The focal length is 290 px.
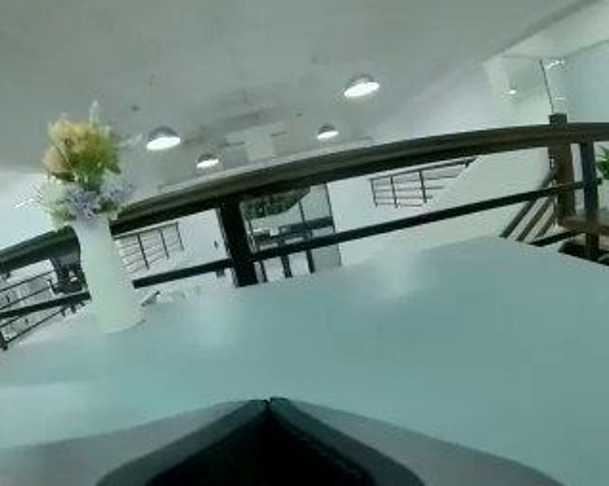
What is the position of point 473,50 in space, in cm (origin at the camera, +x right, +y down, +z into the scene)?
(204.7, -228.7, 292.1)

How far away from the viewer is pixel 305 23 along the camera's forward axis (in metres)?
3.547

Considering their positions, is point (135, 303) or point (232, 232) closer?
point (135, 303)

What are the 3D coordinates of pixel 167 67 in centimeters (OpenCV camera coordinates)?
(-187.8, -252.5, 352.8)

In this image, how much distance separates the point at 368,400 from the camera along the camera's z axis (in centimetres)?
22.9

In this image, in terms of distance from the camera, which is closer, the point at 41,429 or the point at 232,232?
the point at 41,429

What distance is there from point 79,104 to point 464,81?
207.00 inches

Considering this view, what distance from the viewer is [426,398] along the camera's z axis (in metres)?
0.216

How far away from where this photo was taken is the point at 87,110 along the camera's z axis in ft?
10.937

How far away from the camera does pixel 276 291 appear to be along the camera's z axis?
22.75 inches

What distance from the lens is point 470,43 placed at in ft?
9.448

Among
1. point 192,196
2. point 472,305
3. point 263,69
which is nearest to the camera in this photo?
point 472,305

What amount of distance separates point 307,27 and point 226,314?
4.458 meters

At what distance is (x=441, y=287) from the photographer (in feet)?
1.428

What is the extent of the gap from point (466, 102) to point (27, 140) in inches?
225.14

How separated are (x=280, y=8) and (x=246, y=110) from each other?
207.4cm

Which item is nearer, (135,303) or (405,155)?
(135,303)

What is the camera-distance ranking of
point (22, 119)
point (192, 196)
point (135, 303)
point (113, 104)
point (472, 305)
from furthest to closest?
point (113, 104), point (22, 119), point (192, 196), point (135, 303), point (472, 305)

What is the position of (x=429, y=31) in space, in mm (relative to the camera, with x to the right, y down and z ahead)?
(1666, -2735, 3226)

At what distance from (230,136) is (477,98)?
4327 millimetres

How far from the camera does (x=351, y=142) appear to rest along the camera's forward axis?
644.8cm

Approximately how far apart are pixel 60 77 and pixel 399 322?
425.1 centimetres

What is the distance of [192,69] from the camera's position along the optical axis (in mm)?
3800
